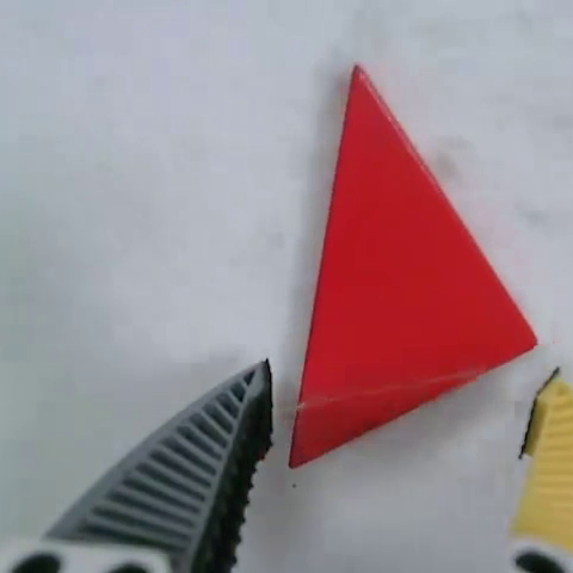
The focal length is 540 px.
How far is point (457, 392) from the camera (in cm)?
13.5
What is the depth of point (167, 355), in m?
0.141
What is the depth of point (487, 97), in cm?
10.9
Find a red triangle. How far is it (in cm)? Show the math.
Position in the image: (399, 275)
Endpoints: (320, 265), (511, 296)
Apparent size = √((511 - 320)² + (296 - 265)²) = 193 px
Actual size ≈ 4.2 cm
Distance from the camera = focal length × actual size / apparent size = 540 × 4.2 / 193 = 11.8 cm
